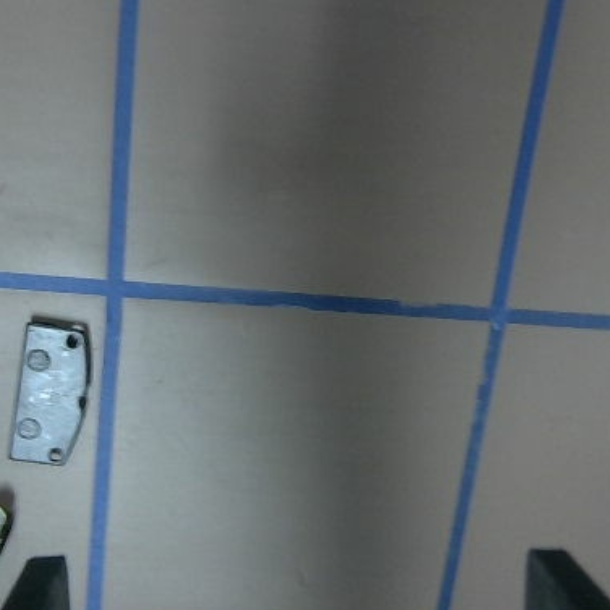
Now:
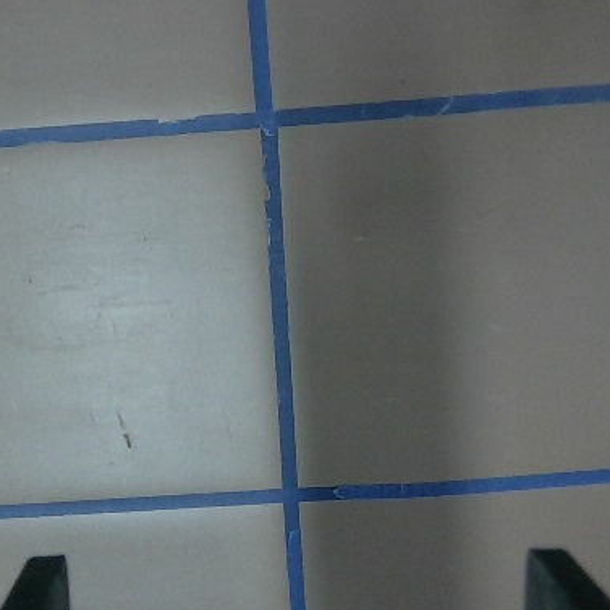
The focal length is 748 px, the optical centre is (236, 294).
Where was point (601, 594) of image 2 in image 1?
on the gripper
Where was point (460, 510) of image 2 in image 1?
out of view
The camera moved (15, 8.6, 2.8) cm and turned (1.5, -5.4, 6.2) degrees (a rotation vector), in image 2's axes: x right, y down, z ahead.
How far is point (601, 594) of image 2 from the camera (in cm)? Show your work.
In image 1: it moves with the camera, so can't triangulate
Estimated depth ≈ 12.5 cm
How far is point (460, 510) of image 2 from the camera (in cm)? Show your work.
In image 1: out of view, so can't triangulate
Estimated depth ≈ 49.1 cm
